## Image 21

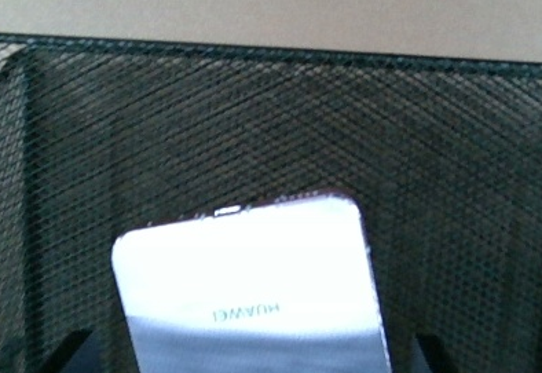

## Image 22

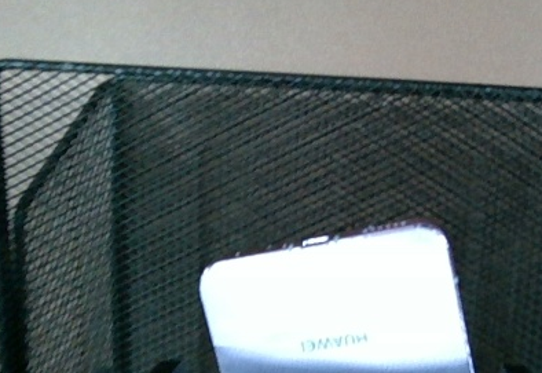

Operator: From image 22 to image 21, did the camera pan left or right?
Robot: right
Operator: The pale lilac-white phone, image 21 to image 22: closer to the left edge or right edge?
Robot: right edge
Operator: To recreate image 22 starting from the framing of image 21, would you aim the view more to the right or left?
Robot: left
